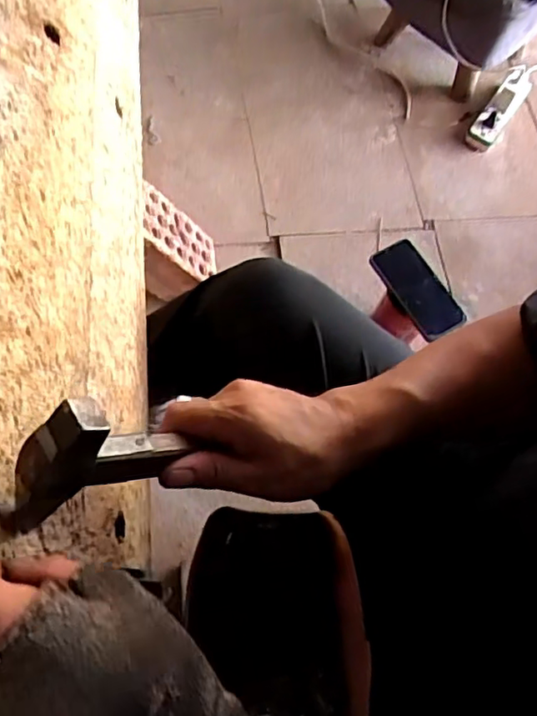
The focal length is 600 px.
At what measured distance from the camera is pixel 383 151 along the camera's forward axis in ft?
3.912

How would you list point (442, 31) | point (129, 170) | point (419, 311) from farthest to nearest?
point (442, 31) > point (419, 311) > point (129, 170)

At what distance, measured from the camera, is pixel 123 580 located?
27.4 centimetres

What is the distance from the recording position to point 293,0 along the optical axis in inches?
52.30

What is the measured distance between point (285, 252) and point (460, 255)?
32.1 centimetres

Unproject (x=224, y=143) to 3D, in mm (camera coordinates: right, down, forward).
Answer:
(-85, -415, 1167)

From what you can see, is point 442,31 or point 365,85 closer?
point 442,31

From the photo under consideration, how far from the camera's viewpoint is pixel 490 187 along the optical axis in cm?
119.6

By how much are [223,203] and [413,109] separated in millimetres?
451

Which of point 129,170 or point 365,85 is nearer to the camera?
point 129,170

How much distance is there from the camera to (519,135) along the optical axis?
121.5cm

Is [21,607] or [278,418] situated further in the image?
[278,418]

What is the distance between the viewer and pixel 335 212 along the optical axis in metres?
1.133

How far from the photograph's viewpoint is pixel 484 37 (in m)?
1.111

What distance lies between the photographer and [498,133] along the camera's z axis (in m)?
1.213

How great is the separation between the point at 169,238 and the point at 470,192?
0.630m

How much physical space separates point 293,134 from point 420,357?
86.5cm

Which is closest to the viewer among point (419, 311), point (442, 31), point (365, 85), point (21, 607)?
point (21, 607)

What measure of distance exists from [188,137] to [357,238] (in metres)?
0.383

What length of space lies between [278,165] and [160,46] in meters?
0.354

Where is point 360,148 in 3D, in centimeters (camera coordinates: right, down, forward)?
(18.2, -41.5, 119.6)

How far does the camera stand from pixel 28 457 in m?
0.297

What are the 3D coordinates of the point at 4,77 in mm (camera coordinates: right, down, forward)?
(-183, -194, 415)
